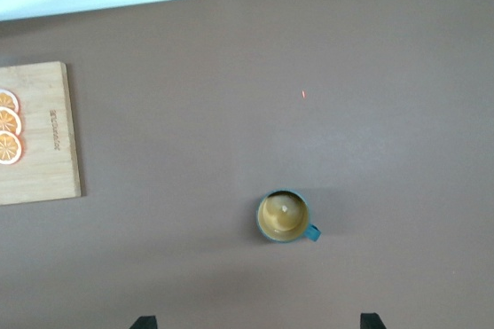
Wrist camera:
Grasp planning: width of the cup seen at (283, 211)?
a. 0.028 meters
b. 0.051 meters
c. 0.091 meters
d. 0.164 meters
c.
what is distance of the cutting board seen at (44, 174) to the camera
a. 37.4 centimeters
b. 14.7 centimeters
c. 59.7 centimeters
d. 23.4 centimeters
c.
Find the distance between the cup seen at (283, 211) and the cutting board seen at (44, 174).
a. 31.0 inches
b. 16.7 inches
b.
